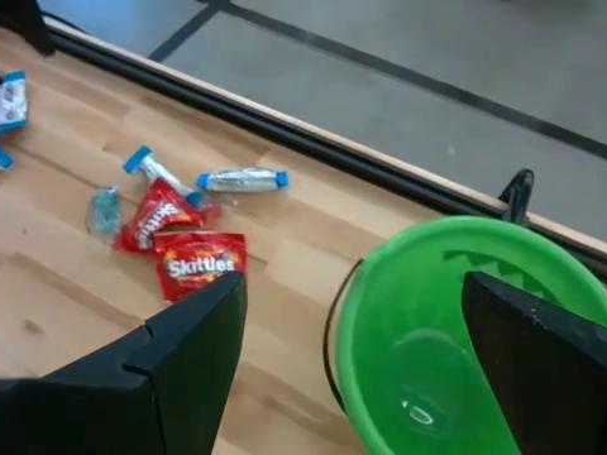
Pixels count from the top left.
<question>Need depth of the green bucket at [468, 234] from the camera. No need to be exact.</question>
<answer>Somewhere near 262mm.</answer>
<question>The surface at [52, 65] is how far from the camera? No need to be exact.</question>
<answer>Around 528mm.</answer>
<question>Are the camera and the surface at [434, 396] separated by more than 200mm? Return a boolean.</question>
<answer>true</answer>
